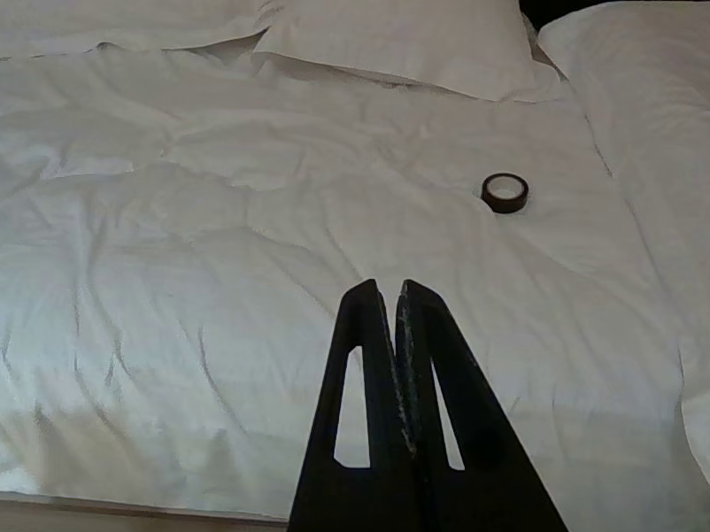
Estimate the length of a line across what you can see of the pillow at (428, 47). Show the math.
Actual size ≈ 41.7 cm
Edge pixels: (258, 44), (530, 50)
Size in pixels = √((530 − 258)² + (50 − 44)²) = 272 px
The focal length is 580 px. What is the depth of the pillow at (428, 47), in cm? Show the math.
Depth = focal length × actual size / size in pixels = 580 × 41.7 / 272 = 88.9 cm
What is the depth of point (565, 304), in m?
0.561
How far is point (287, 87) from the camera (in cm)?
87.3
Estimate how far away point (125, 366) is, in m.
0.532
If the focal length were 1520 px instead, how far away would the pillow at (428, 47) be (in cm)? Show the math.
Depth = focal length × actual size / size in pixels = 1520 × 41.7 / 272 = 233.0 cm
